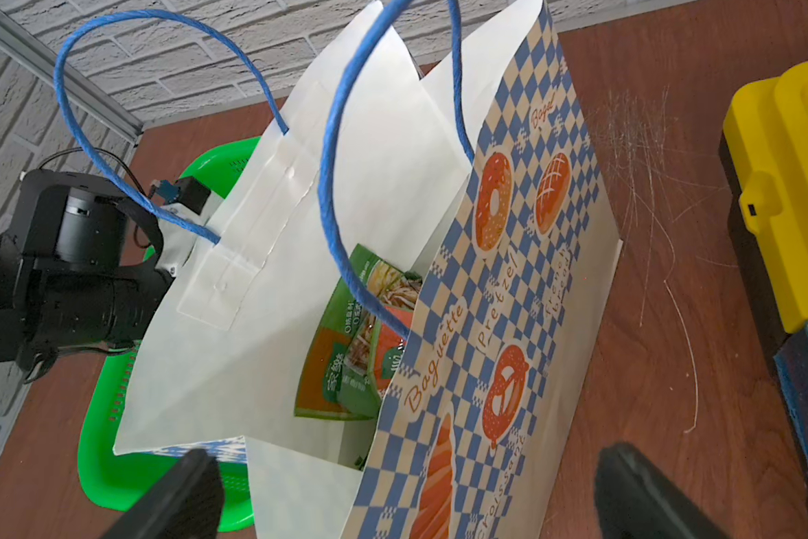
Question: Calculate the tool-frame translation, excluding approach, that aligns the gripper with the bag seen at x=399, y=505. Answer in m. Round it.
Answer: It's 0.01 m left and 0.09 m down in the gripper's frame.

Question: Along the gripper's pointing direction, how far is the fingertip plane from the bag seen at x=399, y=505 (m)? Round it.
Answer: Close to 0.05 m.

